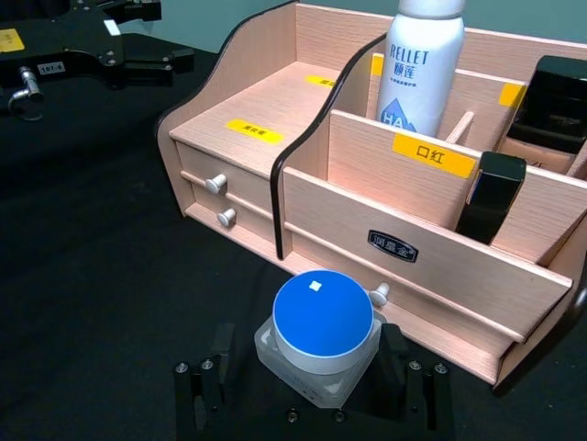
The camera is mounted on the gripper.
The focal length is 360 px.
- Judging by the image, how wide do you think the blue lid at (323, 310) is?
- 5.2 cm.
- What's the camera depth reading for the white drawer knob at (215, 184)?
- 26.7 cm.
